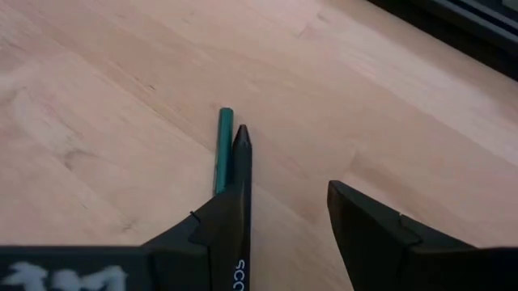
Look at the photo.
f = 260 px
<question>For alignment with the dark green pencil at 223,149, is a rightward move of the end effector required? Yes or no?</question>
<answer>no</answer>
<question>Tool tip moves 3.7 centimeters along its heading. Still short of the dark green pencil at 223,149 afterwards? Yes or no?</question>
<answer>no</answer>
<question>From the gripper's perspective, how far above or below its aim is the dark green pencil at 223,149? Answer in cm.</question>
<answer>up 0.9</answer>
